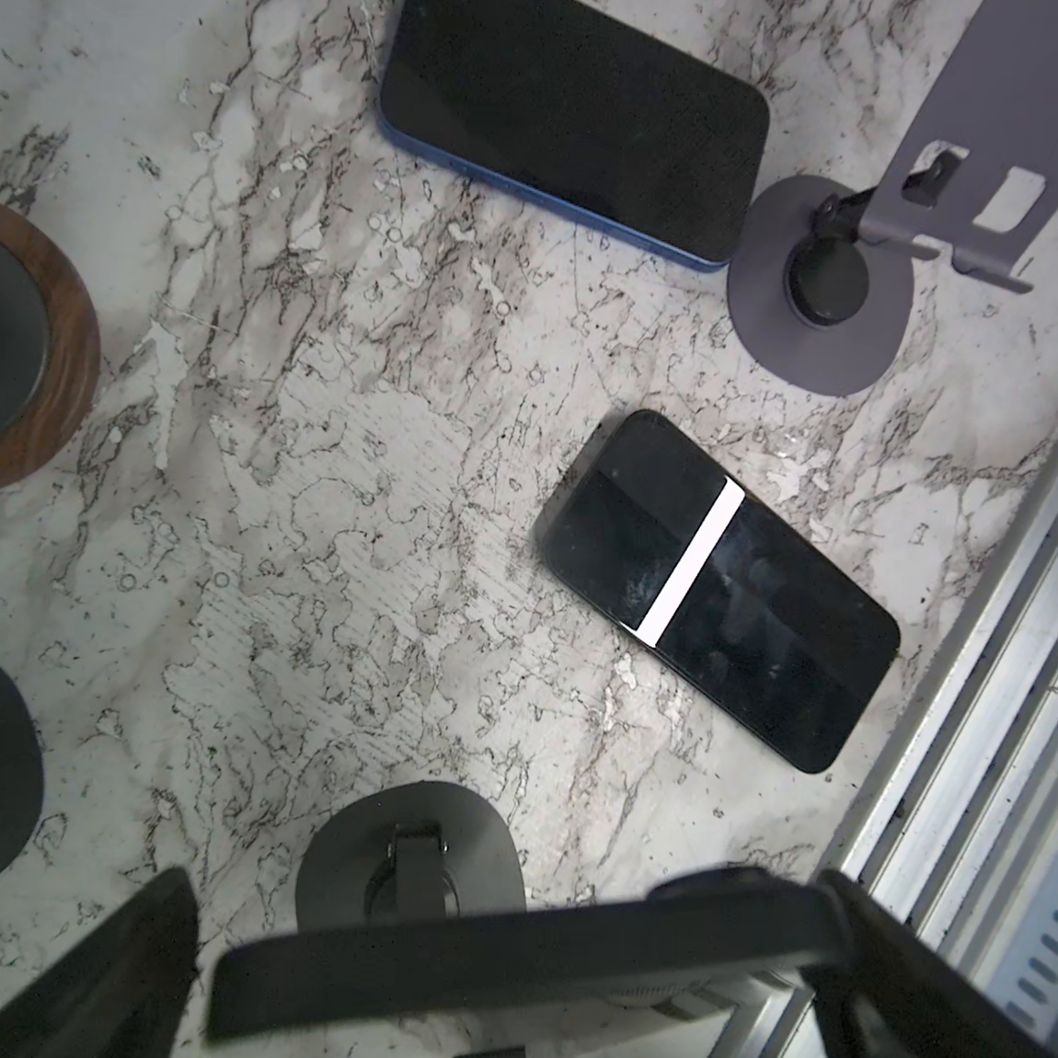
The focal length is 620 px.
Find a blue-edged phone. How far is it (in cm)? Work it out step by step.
Position in the image: (529, 91)
Endpoints: (395, 33), (752, 184)
Span in pixels = sqrt((752 - 395)**2 + (184 - 33)**2) = 388 px
True span ~ 14.5 cm
Depth = focal length * true span / span in pixels = 620 * 14.5 / 388 = 23.2 cm
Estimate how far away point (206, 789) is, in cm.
21.6
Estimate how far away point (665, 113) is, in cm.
23.8
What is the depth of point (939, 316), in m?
0.27
